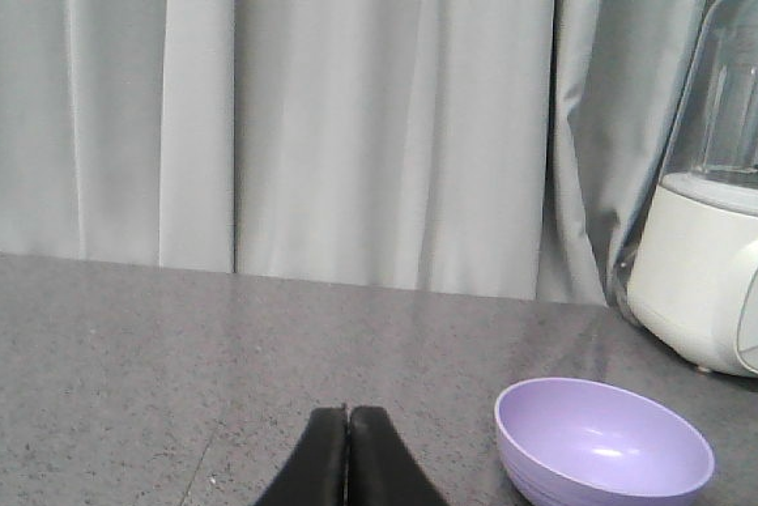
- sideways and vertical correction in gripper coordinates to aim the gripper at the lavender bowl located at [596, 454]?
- 18.1 cm to the right, 20.4 cm down.
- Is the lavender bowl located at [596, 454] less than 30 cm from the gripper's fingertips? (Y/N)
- N.
